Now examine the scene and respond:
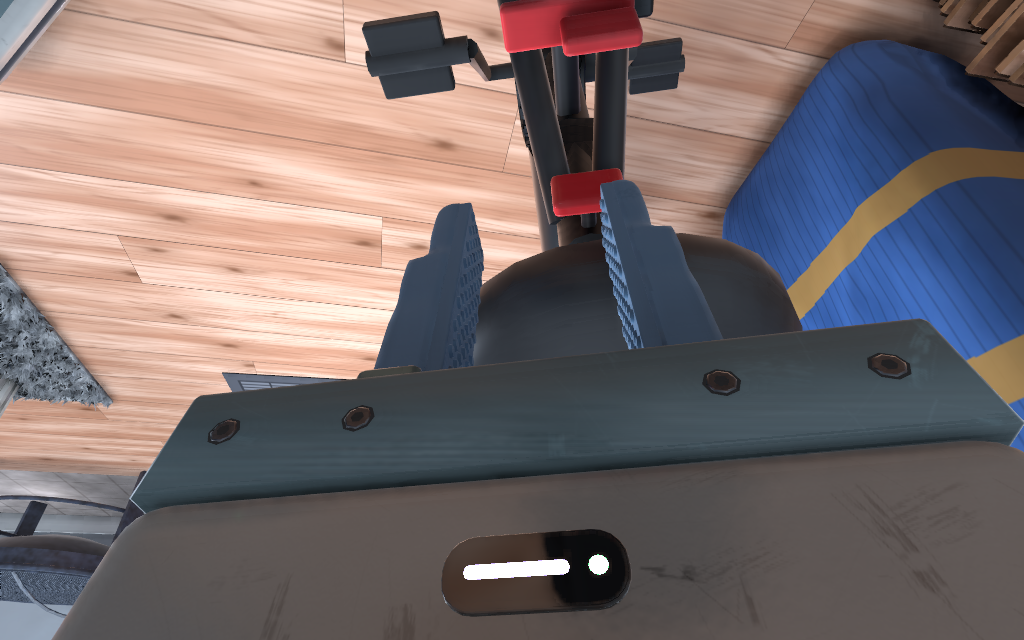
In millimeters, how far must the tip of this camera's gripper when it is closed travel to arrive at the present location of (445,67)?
401

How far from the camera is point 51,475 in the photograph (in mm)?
2211

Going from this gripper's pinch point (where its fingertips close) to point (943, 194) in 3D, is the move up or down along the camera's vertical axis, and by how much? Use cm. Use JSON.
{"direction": "up", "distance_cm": 11.2}

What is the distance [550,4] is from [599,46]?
24mm

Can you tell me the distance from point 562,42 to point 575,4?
0.017 m

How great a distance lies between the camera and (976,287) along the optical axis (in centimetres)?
54.1

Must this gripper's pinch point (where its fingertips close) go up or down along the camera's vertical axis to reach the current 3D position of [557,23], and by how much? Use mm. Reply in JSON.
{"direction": "up", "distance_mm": 73}

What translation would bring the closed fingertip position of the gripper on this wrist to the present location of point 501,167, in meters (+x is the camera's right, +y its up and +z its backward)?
(-0.028, 0.261, -0.848)

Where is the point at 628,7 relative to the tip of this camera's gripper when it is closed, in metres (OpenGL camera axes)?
(0.031, 0.075, -0.017)

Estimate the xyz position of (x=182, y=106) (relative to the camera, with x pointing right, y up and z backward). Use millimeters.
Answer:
(-557, 361, -895)

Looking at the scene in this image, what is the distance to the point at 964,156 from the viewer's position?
612 millimetres

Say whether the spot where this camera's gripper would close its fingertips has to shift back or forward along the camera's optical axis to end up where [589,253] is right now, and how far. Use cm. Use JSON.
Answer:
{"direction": "forward", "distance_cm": 2.8}

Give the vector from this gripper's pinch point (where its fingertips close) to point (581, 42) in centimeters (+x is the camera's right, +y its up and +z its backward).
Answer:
(1.4, 6.0, -1.0)

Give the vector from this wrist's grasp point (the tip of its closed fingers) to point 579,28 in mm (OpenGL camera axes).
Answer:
(14, 66, -13)

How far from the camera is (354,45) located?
0.819 meters

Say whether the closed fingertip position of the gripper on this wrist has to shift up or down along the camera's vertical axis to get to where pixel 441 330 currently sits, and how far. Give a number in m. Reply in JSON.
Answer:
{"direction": "down", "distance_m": 0.032}

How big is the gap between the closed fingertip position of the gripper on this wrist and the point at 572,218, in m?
0.208

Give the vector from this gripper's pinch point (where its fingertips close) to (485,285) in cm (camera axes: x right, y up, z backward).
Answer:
(-1.9, -1.6, -4.8)

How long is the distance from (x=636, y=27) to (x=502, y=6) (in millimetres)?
47

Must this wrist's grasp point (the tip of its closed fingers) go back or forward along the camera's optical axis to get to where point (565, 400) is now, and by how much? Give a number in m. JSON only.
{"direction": "back", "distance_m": 0.089}
